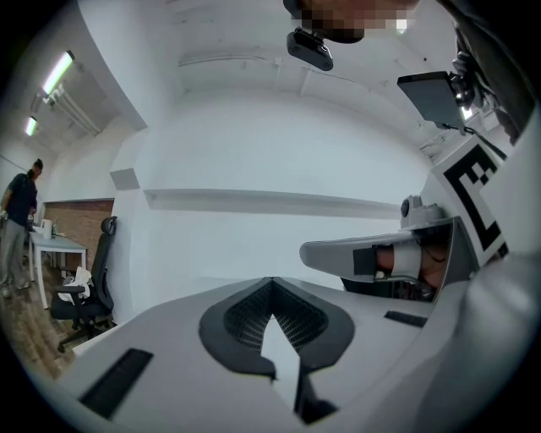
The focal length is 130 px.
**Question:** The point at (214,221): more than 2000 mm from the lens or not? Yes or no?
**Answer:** no

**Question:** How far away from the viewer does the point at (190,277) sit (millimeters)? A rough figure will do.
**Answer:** 964 mm

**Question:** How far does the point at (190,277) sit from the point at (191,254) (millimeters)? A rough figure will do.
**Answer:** 216 mm

